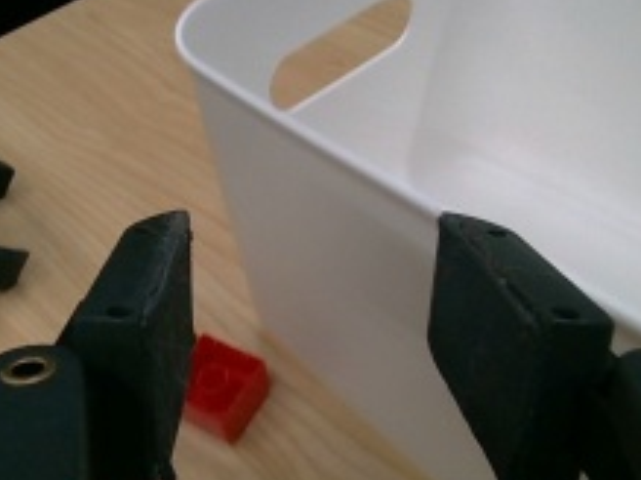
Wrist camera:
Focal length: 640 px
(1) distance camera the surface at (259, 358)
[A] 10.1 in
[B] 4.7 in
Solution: A
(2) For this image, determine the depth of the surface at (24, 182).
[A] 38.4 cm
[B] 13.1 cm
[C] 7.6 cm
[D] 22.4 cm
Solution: A
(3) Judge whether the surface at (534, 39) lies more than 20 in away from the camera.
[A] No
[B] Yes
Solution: A
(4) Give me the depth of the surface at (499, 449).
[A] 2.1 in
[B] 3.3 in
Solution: B
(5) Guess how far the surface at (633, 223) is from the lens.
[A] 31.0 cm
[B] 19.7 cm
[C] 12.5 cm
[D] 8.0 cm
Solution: A
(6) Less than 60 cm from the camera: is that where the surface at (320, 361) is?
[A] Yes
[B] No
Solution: A
